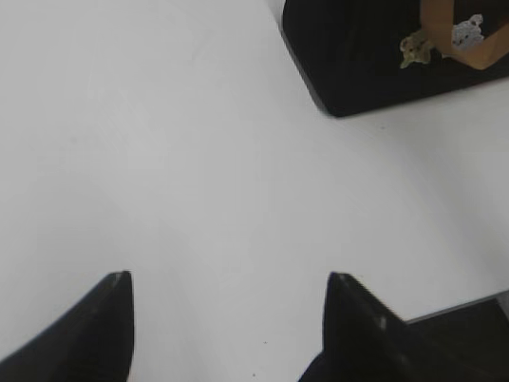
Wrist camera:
Measured from the fingertips, the bag at (362, 47) is 0.298 m away.
